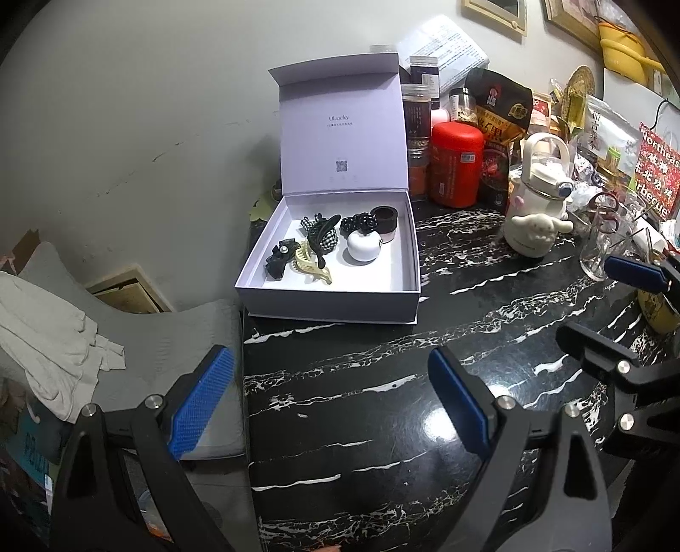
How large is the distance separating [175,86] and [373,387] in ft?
2.17

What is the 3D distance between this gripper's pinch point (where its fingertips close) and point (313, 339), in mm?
189

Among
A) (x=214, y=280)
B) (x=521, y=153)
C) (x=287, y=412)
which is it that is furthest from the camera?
(x=214, y=280)

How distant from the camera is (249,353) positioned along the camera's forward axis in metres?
0.31

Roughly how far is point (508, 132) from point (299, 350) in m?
0.49

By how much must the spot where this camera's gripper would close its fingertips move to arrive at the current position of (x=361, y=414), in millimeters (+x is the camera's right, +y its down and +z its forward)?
(31, 111, 107)

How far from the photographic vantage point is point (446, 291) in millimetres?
329

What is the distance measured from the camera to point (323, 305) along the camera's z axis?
0.996ft

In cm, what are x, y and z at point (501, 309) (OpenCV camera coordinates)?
(22.6, 4.9, 29.2)

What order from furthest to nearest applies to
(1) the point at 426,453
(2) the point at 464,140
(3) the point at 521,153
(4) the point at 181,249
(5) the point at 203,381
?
(4) the point at 181,249
(3) the point at 521,153
(2) the point at 464,140
(1) the point at 426,453
(5) the point at 203,381

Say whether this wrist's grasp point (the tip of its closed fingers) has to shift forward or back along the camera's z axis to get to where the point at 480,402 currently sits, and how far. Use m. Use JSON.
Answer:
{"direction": "back", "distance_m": 0.064}

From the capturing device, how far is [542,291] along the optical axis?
294mm

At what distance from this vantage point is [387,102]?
37.2 centimetres

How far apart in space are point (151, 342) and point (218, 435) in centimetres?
37.5

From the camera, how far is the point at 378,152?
40.2cm

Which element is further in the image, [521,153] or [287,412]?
[521,153]

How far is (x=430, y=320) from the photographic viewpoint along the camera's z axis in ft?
0.99

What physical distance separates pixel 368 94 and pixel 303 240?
0.939 ft

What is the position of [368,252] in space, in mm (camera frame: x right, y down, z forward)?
(53, -28, 365)

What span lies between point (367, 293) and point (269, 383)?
153mm

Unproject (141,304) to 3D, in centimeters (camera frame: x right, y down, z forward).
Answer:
(-66.3, 11.4, 73.3)

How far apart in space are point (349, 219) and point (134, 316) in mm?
768

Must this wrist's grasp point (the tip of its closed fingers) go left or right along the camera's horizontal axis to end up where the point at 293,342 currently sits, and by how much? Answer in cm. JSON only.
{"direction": "left", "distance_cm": 4.6}

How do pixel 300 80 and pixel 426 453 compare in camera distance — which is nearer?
pixel 426 453

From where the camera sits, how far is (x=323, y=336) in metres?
0.31

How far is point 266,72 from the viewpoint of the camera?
0.42m

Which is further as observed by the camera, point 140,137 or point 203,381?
point 140,137
